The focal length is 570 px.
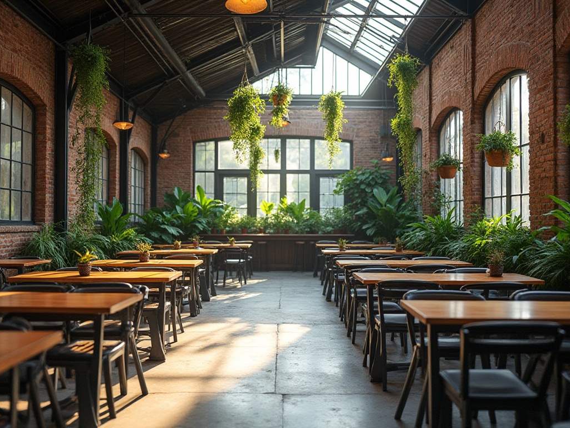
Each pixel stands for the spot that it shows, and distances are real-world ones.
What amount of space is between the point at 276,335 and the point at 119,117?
24.2 feet

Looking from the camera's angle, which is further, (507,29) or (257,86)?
(257,86)

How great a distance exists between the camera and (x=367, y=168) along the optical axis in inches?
593

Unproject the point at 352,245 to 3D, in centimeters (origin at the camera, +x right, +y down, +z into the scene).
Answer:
(125, 58, 1053)

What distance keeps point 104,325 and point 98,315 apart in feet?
3.31

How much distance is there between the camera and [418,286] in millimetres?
4470

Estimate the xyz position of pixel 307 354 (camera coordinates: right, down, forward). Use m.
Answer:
(0.21, 1.32, 5.34)

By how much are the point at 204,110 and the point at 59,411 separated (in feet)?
41.4

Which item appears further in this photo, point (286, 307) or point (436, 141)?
point (436, 141)

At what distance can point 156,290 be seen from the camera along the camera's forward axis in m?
7.54

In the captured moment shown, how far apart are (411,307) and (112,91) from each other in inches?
374

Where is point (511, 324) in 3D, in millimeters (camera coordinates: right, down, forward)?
(1015, 494, 2552)

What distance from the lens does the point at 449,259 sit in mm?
7394

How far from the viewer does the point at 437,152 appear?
12005mm

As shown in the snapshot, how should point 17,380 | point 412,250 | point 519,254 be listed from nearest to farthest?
point 17,380
point 519,254
point 412,250

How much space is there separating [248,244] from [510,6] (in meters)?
6.31

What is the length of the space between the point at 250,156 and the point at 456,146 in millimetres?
4115

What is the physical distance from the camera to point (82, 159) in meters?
8.58

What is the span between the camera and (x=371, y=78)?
15216mm

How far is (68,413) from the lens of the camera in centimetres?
365

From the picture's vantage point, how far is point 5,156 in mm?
7600

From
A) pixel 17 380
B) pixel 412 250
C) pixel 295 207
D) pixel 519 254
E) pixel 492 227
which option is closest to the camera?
pixel 17 380

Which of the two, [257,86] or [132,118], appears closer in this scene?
[132,118]
